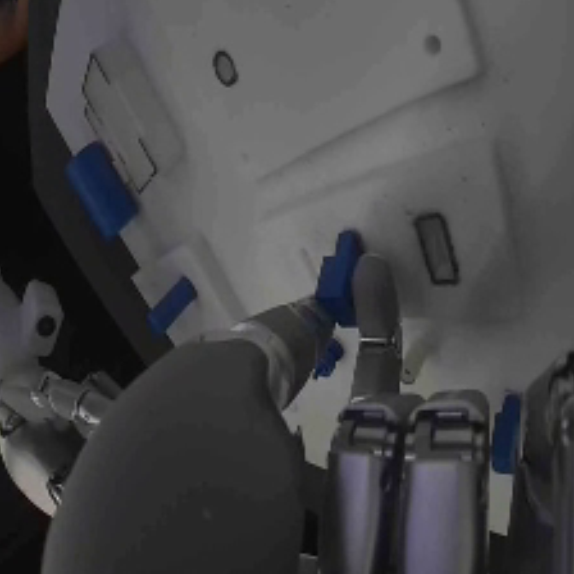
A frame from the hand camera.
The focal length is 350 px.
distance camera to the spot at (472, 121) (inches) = 4
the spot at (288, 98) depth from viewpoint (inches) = 5
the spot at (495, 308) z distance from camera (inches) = 4
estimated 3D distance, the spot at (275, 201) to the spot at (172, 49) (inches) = 3
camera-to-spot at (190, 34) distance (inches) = 5
